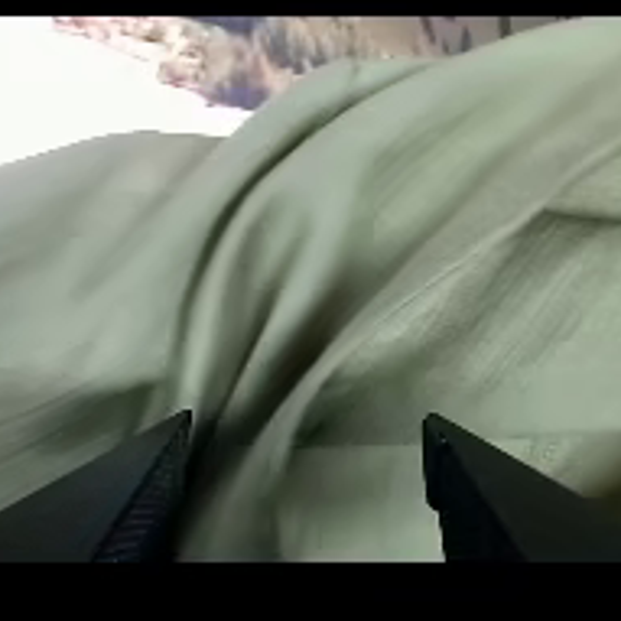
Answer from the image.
Input: What's the depth to the spot at pixel (112, 125)? [millimeters] Leave out the unit.
Output: 266
Input: the depth at the spot at pixel (30, 115)? [millimeters] Leave out the unit.
Output: 248
Input: Depth of the spot at pixel (203, 121) from the viewer? [millimeters] Leave out the unit.
Output: 292
Input: Along the viewing direction, how far away is the spot at pixel (160, 102)? [millimeters] Leave out the unit.
Output: 280
Input: What's the depth to the spot at pixel (37, 108)? [millimeters] Leave out the unit.
Output: 250
Input: I'm wondering how far the spot at pixel (37, 108) is from the spot at pixel (30, 115). [millimeters] Leave out the unit.
Output: 3
